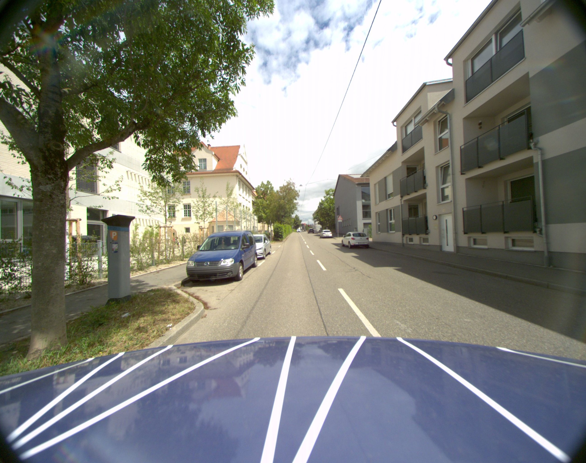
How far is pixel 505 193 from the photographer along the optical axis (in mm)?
9387

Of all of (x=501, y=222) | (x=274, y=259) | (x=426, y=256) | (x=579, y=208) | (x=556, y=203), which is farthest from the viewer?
(x=274, y=259)

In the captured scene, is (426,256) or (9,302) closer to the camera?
(9,302)

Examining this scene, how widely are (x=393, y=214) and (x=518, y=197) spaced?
817 cm

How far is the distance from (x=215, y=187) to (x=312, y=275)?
103 ft

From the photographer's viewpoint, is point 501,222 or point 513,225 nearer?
point 513,225

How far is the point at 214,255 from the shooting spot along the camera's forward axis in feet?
22.9

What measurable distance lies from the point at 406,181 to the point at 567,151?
29.1 feet

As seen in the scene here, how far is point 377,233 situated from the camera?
2093cm

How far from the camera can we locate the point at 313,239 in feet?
114

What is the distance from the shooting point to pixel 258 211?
170ft

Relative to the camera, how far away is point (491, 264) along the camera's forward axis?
809cm

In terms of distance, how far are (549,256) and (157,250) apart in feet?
47.9

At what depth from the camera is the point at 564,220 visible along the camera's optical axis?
6196 mm

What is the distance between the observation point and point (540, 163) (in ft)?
21.7

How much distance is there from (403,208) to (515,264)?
27.8 feet

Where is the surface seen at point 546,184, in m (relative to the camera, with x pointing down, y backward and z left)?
(-1.57, -6.58, -8.08)

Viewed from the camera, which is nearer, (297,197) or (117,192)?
(117,192)

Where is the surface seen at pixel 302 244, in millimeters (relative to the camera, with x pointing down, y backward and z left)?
(1322, -25054, -988)

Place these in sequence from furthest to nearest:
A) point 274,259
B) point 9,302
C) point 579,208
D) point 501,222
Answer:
1. point 274,259
2. point 501,222
3. point 579,208
4. point 9,302

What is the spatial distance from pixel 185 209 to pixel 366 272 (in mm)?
34525

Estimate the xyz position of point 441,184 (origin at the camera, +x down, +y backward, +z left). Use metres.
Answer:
(-2.78, -11.67, -8.34)

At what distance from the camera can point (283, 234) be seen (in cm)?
2978
